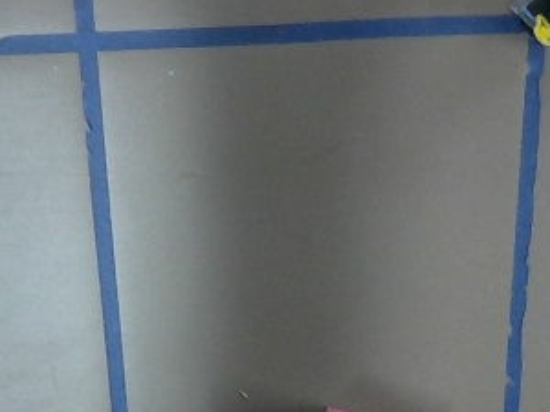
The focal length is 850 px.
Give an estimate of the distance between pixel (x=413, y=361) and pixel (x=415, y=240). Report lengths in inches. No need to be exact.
3 in
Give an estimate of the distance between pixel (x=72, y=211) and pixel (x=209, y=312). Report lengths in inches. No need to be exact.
4 in
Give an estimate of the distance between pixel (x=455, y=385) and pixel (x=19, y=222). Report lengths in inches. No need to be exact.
11 in
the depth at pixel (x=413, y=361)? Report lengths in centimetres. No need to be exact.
I'd say 50 cm.
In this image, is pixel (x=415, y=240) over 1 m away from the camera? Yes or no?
No.
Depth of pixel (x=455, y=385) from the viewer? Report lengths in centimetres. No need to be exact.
The depth is 51 cm.
